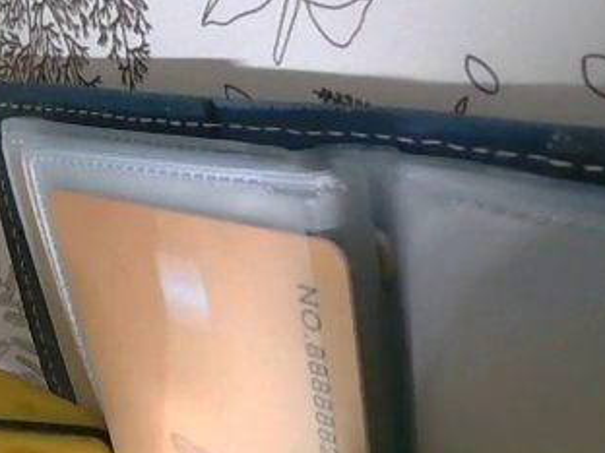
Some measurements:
Compute the depth of the point at (189, 415) in camera coordinates. (in millimeters) Return JSON.
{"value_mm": 107}
Is the gap between the camera and the point at (68, 446) smaller than 60 millimeters? Return JSON.
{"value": false}
Who's closer to the camera, the point at (70, 421) or the point at (569, 4)? Return JSON.
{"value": "point at (569, 4)"}
Report the depth value at the point at (443, 134). (in millimeters) Return JSON.
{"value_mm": 77}
Check whether the distance from the camera to the point at (518, 204) is below 90 millimeters. Return JSON.
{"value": true}
the depth at the point at (334, 270) (millimeters)? Return JSON.
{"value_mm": 78}
